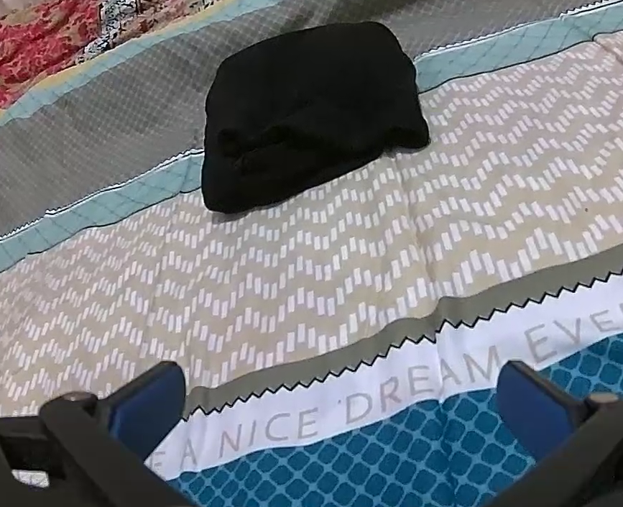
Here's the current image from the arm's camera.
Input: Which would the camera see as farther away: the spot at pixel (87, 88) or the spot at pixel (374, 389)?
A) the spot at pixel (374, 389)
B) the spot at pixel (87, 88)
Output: B
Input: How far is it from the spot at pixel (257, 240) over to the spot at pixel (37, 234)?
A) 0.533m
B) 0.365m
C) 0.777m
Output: B
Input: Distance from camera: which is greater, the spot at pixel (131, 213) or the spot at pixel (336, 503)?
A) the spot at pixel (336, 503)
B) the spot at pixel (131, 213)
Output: B
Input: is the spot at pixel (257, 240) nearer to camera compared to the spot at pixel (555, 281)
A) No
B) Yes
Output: A
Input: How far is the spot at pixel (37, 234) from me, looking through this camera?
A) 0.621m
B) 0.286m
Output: A
